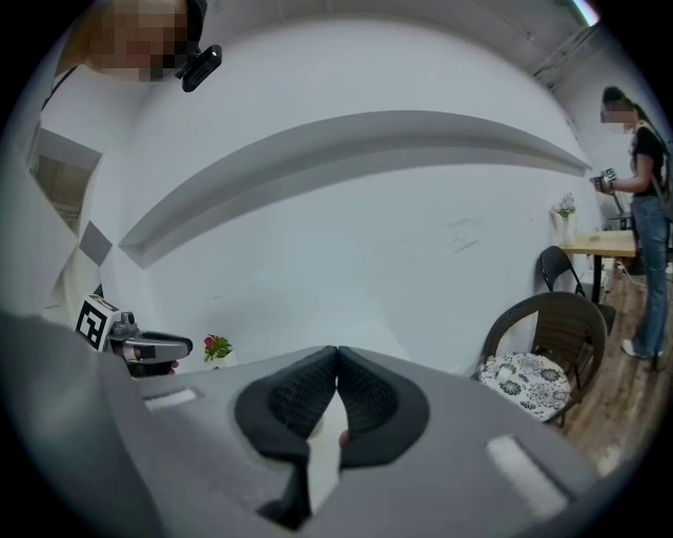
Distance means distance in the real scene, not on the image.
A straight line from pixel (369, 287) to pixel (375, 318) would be 5 in long.
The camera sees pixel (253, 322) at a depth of 23 in.
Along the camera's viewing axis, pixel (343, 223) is 22 in out.
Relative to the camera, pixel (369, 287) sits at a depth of 23 in.
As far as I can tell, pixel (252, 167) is 20 in from the camera.
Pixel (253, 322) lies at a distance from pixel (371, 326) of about 18 in.
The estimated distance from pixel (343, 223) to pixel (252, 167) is 17 in.
